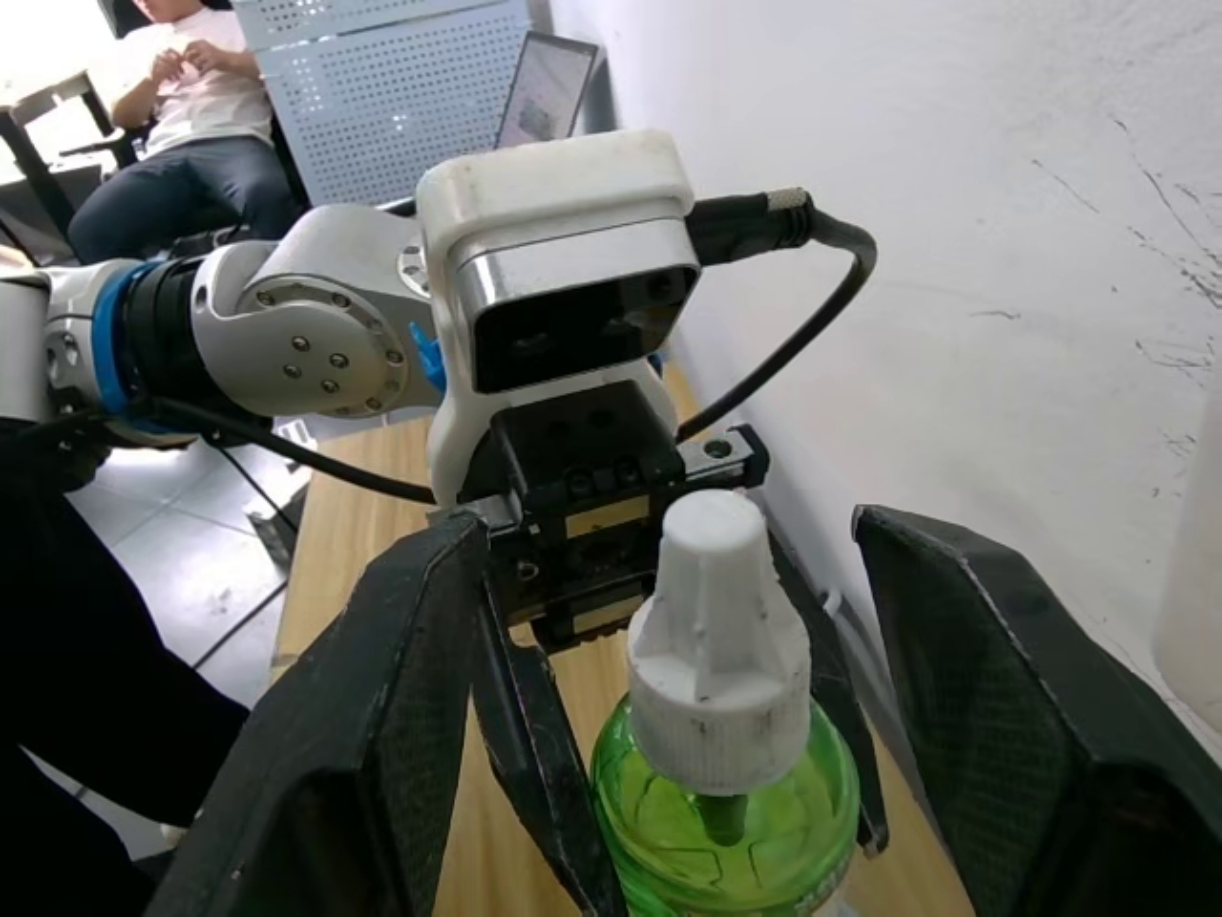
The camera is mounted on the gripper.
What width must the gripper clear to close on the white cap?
2.4 cm
